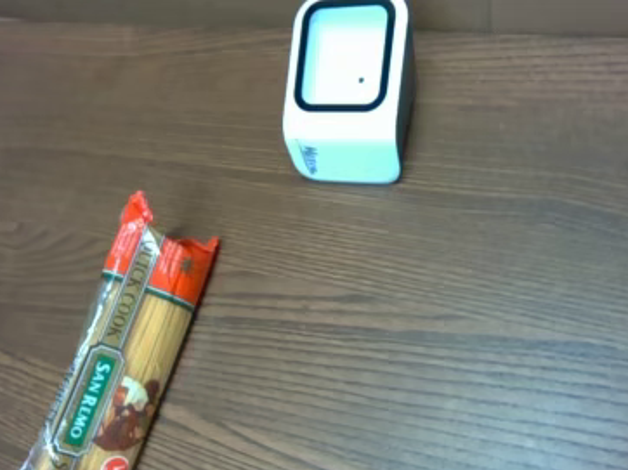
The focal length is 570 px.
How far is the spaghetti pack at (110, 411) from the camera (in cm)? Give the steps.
Actual size ≈ 6.8 cm
Endpoints: (59, 391), (147, 427)
Size in the image = √((147 - 59)² + (427 - 391)²) = 95 px
Depth = focal length × actual size / size in the image = 570 × 6.8 / 95 = 40.8 cm
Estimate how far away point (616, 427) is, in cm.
34.9
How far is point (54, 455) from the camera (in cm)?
39.9
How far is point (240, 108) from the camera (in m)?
0.531
